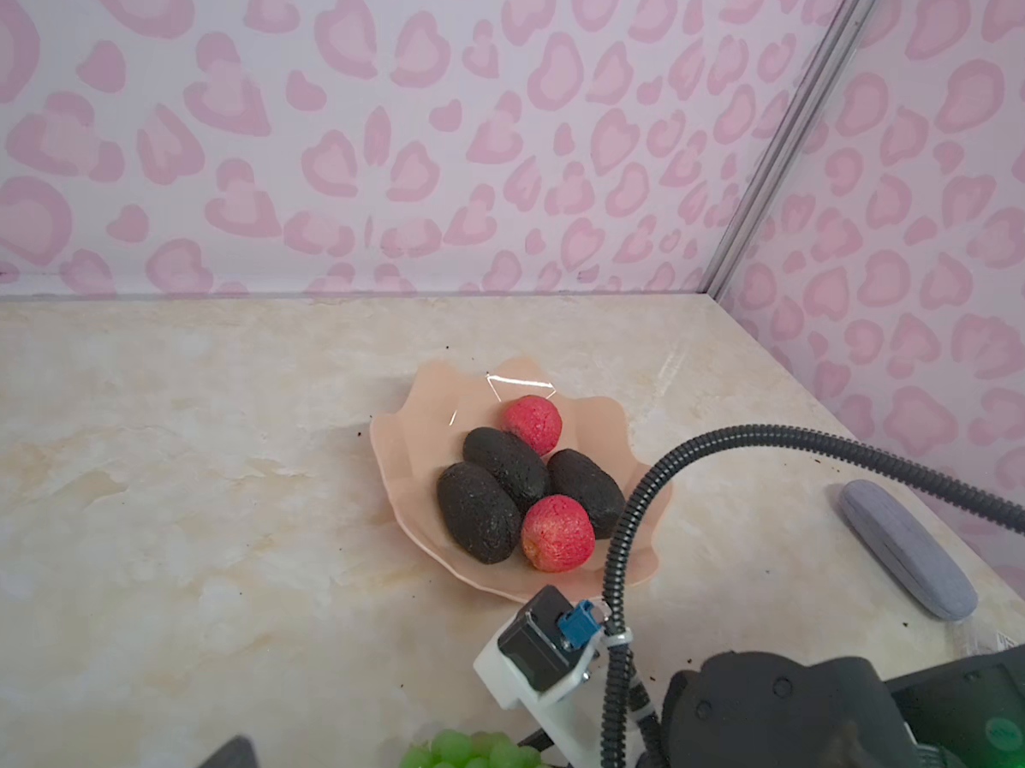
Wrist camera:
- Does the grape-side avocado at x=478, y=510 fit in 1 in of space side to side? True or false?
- False.
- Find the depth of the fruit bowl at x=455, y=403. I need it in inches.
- About 20.8 in.
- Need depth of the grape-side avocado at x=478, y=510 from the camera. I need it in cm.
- About 43.4 cm.
